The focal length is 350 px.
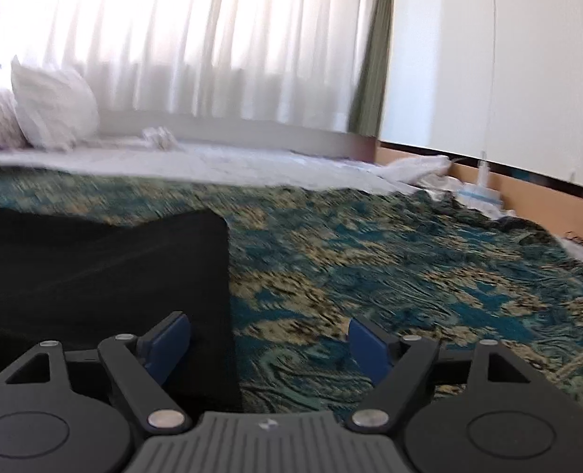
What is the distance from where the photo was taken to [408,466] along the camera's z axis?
45 mm

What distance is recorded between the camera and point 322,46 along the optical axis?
5.430 feet

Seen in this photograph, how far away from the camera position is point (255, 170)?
91.2cm

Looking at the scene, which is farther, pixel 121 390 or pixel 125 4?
pixel 125 4

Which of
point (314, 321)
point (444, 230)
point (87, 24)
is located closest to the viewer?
point (314, 321)

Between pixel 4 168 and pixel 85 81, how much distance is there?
3.753 feet

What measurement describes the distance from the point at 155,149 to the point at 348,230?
0.974 metres

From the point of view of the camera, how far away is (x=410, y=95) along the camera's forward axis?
1409 mm

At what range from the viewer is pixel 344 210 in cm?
57.5

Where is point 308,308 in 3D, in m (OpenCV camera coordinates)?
(0.012, 0.050, 0.241)

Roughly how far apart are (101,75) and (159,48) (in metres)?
0.327

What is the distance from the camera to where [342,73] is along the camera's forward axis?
172.0 centimetres

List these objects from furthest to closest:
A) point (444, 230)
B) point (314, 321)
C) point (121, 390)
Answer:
1. point (444, 230)
2. point (314, 321)
3. point (121, 390)

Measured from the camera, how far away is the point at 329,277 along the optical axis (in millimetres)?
301

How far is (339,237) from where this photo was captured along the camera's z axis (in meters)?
0.421

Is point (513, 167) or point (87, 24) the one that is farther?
point (87, 24)

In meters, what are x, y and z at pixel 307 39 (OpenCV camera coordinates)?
(0.096, -1.032, 1.626)

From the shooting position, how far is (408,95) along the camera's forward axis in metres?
1.428

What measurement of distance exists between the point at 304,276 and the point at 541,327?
0.215 meters

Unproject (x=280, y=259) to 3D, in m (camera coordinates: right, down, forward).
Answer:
(-0.010, 0.022, 0.329)

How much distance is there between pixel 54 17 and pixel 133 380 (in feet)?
6.696

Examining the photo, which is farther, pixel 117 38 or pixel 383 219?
pixel 117 38

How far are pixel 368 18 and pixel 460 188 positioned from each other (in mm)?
1239
